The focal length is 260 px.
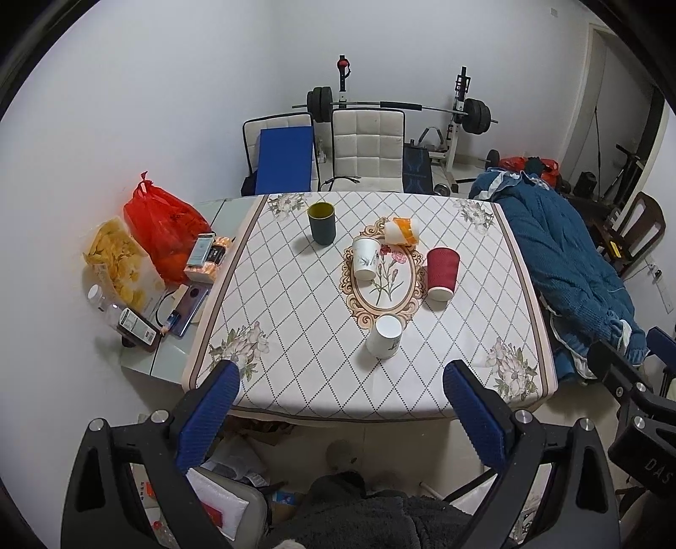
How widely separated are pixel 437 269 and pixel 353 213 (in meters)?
0.344

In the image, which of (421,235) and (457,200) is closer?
(421,235)

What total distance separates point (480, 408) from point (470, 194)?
2.135 meters

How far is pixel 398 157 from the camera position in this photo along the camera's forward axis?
4.347 ft

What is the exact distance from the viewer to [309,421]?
1.693 feet

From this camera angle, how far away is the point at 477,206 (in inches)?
31.87

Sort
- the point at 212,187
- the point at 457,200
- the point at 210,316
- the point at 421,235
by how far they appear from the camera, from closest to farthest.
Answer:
the point at 210,316 → the point at 421,235 → the point at 457,200 → the point at 212,187

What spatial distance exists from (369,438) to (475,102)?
96.04 inches

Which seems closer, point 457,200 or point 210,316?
point 210,316

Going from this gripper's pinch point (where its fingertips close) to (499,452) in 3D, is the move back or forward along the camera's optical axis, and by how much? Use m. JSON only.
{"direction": "back", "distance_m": 0.070}

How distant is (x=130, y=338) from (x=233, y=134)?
114.0cm

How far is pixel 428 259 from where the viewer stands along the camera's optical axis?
616 millimetres

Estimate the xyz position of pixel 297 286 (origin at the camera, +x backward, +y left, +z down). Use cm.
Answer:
(-65.2, 10.6, -0.2)

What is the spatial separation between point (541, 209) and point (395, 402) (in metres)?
1.696

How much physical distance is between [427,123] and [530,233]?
1477mm

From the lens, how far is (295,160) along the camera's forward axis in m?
1.235

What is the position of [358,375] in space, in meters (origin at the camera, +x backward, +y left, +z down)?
(-0.517, -0.039, 0.182)

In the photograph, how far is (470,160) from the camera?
229.4cm

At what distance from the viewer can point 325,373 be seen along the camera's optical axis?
0.523 m

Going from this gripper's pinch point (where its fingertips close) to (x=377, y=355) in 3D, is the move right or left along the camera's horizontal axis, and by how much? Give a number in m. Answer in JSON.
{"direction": "right", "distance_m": 0.078}

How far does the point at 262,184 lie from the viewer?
4.124 ft

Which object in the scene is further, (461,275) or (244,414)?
(461,275)

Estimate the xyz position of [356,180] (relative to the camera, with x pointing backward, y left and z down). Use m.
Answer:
(-1.422, -0.096, -0.619)

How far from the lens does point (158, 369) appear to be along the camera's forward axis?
53.2cm

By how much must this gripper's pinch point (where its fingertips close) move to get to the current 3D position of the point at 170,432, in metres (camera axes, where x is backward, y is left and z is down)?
(0.069, 0.055, 0.013)

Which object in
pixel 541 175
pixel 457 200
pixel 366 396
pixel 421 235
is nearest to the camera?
pixel 366 396

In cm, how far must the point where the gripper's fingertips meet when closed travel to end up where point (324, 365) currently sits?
42.5
